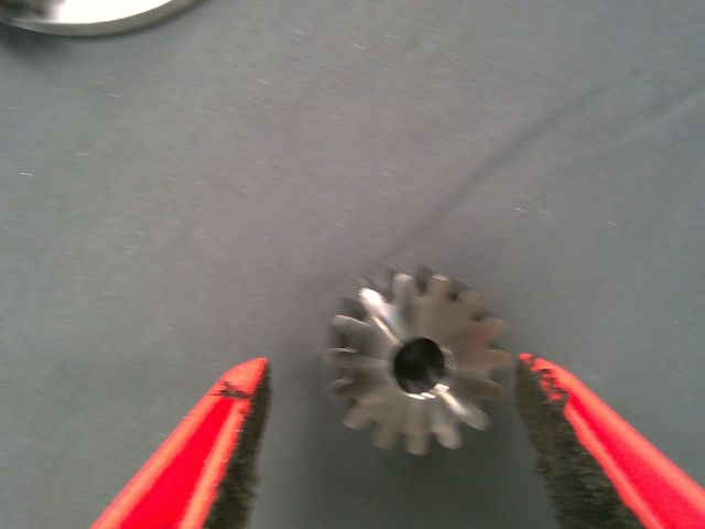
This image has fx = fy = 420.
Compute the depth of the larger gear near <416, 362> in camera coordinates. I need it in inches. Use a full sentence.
Relative to the camera, the larger gear near <416, 362> sits at a depth of 3.8 in.
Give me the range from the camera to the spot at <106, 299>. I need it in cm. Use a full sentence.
In camera coordinates, the spot at <106, 299> has a depth of 12.6 cm.
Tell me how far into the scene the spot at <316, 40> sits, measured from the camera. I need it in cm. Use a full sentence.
Along the camera's viewing axis, the spot at <316, 40> is 13.3 cm out.
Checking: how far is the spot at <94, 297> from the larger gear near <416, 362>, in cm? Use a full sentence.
The spot at <94, 297> and the larger gear near <416, 362> sit about 9.7 cm from each other.
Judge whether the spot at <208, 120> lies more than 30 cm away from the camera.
nope
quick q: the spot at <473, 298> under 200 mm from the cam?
yep
